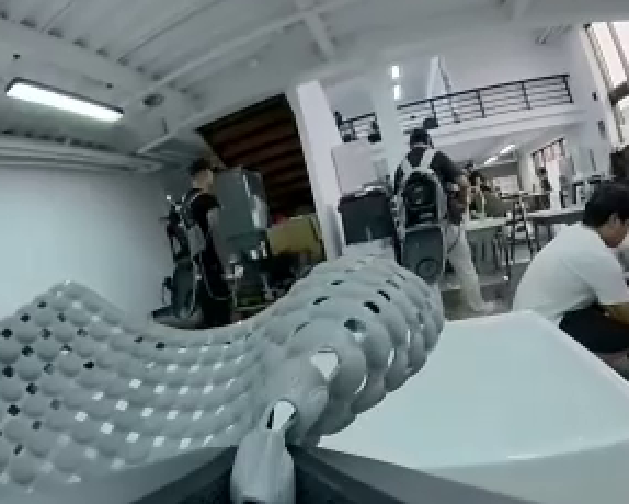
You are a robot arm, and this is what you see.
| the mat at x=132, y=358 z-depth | 0.31 m |
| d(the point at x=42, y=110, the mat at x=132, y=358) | 3.63 m |
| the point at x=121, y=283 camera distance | 3.81 m |
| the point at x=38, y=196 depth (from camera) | 2.88 m |
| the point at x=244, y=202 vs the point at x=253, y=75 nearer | the point at x=253, y=75 |
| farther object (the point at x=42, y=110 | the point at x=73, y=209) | the point at x=73, y=209 |
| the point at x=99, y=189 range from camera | 3.72 m |
